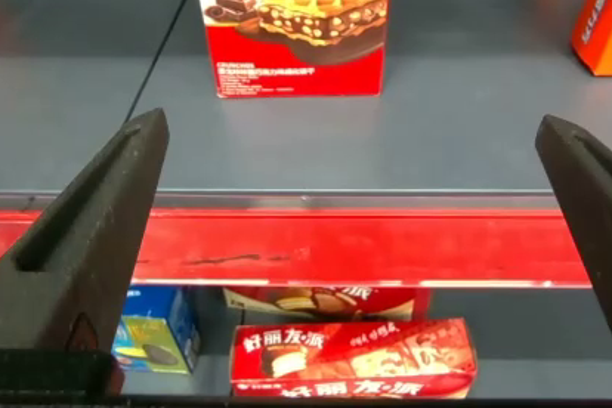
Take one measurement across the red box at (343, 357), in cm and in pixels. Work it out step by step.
Physical span ≈ 25.3 cm
Opposite edges: (231, 357), (475, 357)
Span in the image = 475 − 231 = 244 px
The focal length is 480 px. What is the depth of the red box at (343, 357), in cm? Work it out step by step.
Depth = focal length × physical span ÷ span in the image = 480 × 25.3 ÷ 244 = 49.8 cm
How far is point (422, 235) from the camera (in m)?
0.23
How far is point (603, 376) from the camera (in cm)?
56.6
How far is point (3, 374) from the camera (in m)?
0.06
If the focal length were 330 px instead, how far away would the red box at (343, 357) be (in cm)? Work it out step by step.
Depth = focal length × physical span ÷ span in the image = 330 × 25.3 ÷ 244 = 34.2 cm
